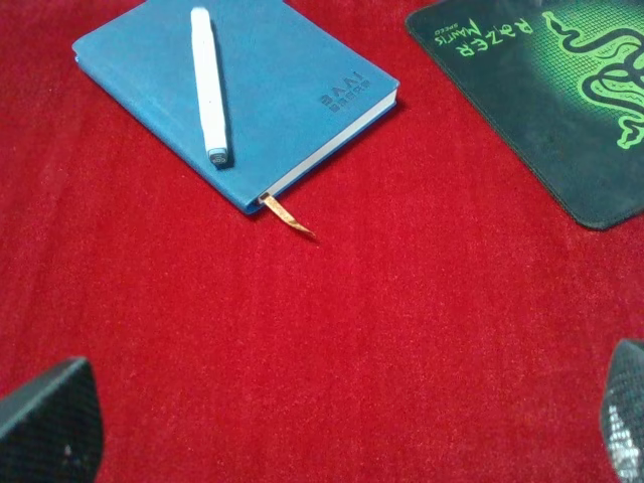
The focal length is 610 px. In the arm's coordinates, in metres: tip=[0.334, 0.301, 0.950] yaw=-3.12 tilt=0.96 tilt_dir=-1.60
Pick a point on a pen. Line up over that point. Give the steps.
Pen: pixel (204, 52)
Where the gripper would land: below the image
Error right in the image ≈ -0.078 m
Error up in the image ≈ 0.326 m
Image right, in the arm's axes = (cos(yaw), sin(yaw)) = (cos(-3.12), sin(-3.12)) = (-1.000, -0.022)
Image up, in the arm's axes = (-sin(yaw), cos(yaw)) = (0.022, -1.000)
Move = error right × image right + error up × image up = -0.078 × (-1.000, -0.022) + 0.326 × (0.022, -1.000) = (0.085, -0.324) m
New position = tip + move = (0.334, 0.301) + (0.085, -0.324) = (0.419, -0.023) m
Distance to move = √(0.085² + (-0.324)²) = 0.335 m
Lined up to begin with (within 0.02 m)? 0.335 ≥ 0.02, so no
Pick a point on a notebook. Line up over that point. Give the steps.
Notebook: pixel (300, 93)
Where the gripper would land: below the image
Error right in the image ≈ -0.006 m
Error up in the image ≈ 0.293 m
Image right, in the arm's axes = (cos(yaw), sin(yaw)) = (cos(-3.12), sin(-3.12)) = (-1.000, -0.022)
Image up, in the arm's axes = (-sin(yaw), cos(yaw)) = (0.022, -1.000)
Move = error right × image right + error up × image up = -0.006 × (-1.000, -0.022) + 0.293 × (0.022, -1.000) = (0.012, -0.293) m
New position = tip + move = (0.334, 0.301) + (0.012, -0.293) = (0.346, 0.008) m
Distance to move = √(0.012² + (-0.293)²) = 0.293 m
Lined up to begin with (within 0.02 m)? 0.293 ≥ 0.02, so no
